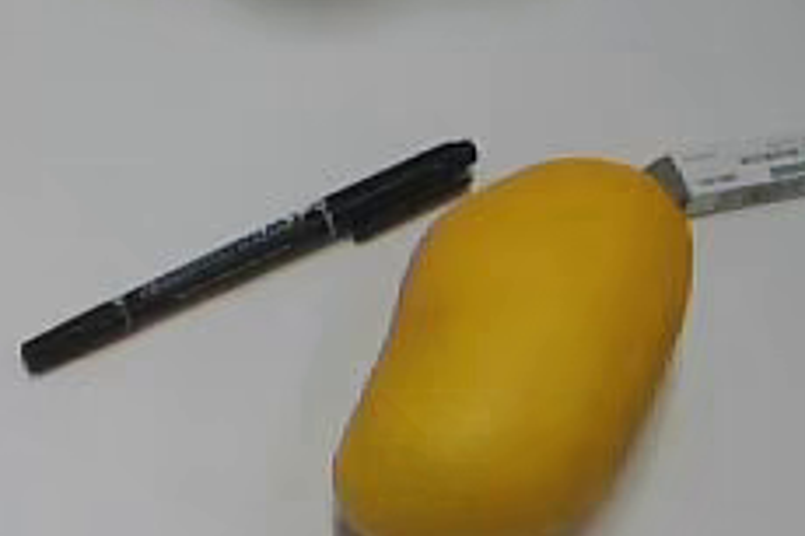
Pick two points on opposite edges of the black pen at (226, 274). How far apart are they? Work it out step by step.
Real size ~ 13.3 cm
Opposite edges: (28, 370), (473, 157)
Size in the image = sqrt((473 - 28)**2 + (370 - 157)**2) = 493 px
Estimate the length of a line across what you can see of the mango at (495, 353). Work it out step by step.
Real size ~ 5.8 cm
Opposite edges: (397, 315), (645, 412)
Size in the image = sqrt((645 - 397)**2 + (412 - 315)**2) = 266 px
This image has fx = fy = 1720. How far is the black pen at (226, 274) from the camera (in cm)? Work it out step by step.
Depth = focal length * real size / size in the image = 1720 * 13.3 / 493 = 46.4 cm
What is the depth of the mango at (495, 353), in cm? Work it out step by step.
Depth = focal length * real size / size in the image = 1720 * 5.8 / 266 = 37.5 cm
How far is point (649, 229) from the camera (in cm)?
39.1
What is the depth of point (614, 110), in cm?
48.3
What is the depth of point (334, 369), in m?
0.432
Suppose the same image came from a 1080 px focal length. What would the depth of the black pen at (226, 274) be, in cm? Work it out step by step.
Depth = focal length * real size / size in the image = 1080 * 13.3 / 493 = 29.1 cm
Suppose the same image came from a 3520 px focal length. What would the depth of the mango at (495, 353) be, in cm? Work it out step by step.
Depth = focal length * real size / size in the image = 3520 * 5.8 / 266 = 76.8 cm
